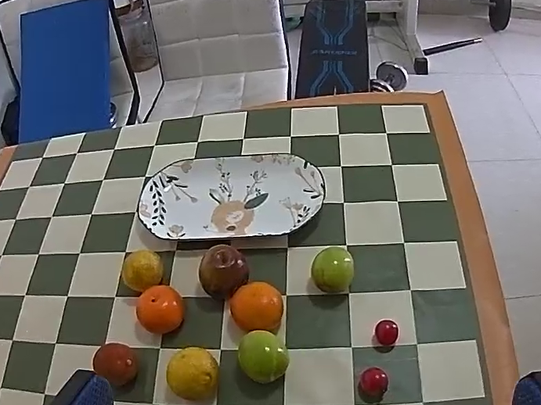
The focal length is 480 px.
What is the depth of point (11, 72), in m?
1.31
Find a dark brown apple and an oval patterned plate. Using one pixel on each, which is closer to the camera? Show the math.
Dark brown apple: at (225, 270), depth ≈ 59.1 cm
Oval patterned plate: at (231, 199), depth ≈ 71.8 cm
Compare the depths: 59.1 < 71.8
Closer to the camera: dark brown apple
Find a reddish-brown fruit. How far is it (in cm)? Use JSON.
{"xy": [115, 363], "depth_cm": 52.8}
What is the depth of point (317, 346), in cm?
58.0
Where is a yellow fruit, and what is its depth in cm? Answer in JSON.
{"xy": [144, 270], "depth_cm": 60.4}
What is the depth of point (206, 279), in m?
0.59
